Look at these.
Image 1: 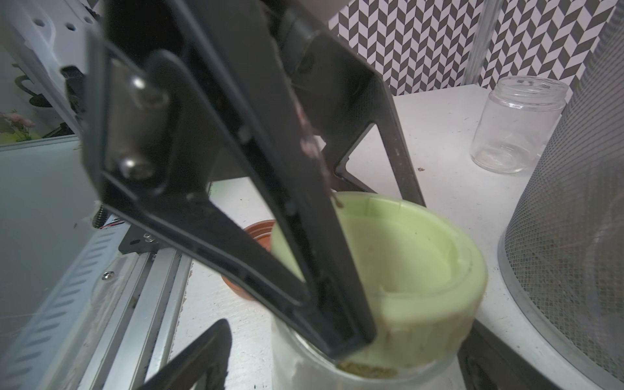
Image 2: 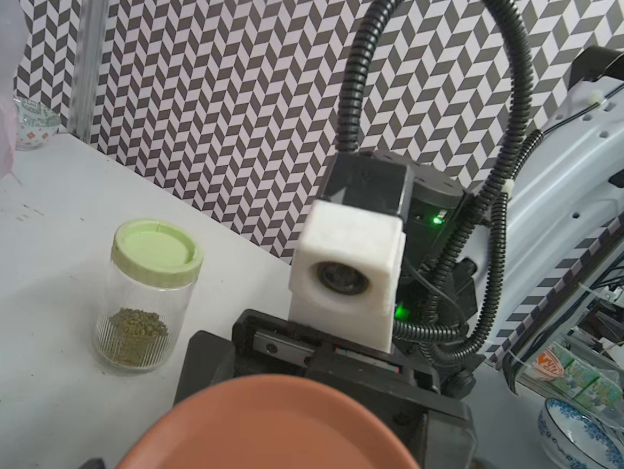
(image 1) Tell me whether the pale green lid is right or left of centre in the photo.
Right
